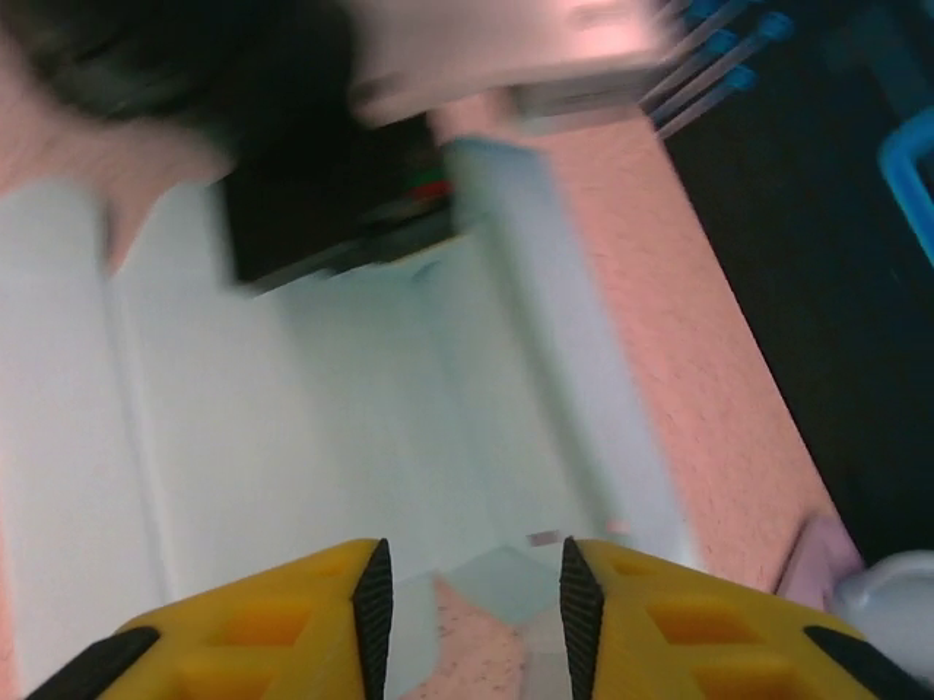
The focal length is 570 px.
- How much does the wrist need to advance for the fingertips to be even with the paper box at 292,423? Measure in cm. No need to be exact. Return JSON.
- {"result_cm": 13}
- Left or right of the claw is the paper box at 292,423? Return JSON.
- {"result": "left"}
